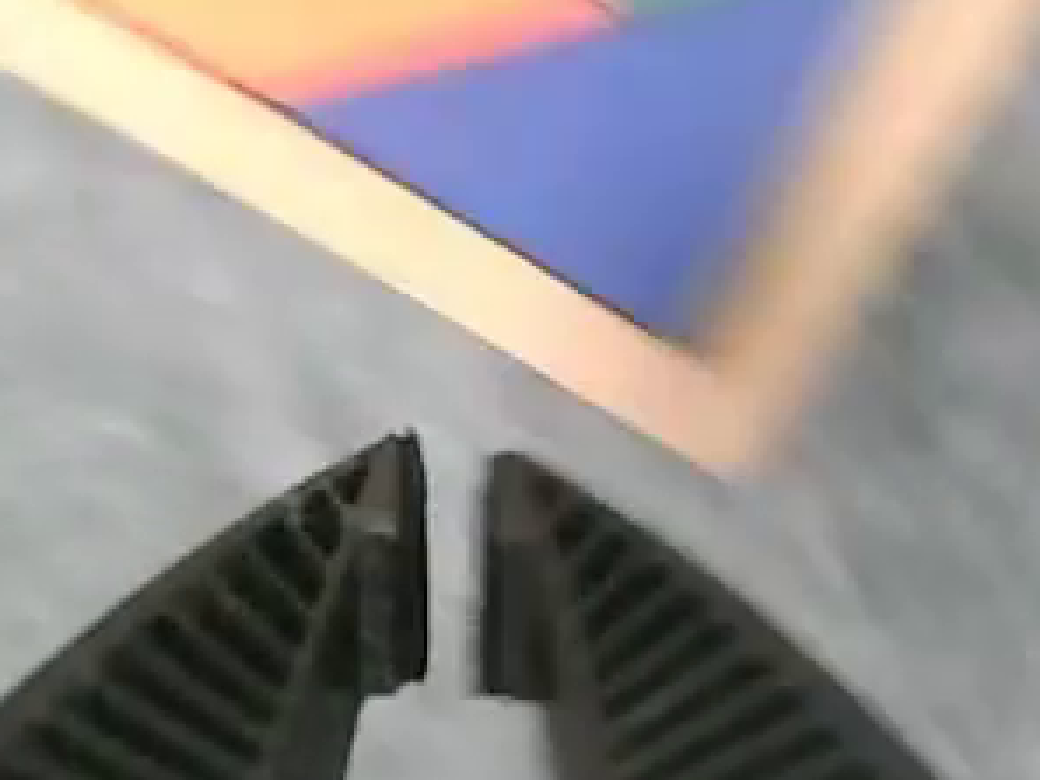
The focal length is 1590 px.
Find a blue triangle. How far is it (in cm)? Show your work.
Position in the image: (611, 152)
Endpoints: (596, 37), (686, 331)
Apparent size = sqrt((686 - 596)^2 + (331 - 37)^2) = 307 px
Real size: about 3.4 cm
Depth = focal length * real size / apparent size = 1590 * 3.4 / 307 = 17.6 cm
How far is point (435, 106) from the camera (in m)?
0.165
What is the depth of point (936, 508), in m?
0.182
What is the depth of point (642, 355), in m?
0.173
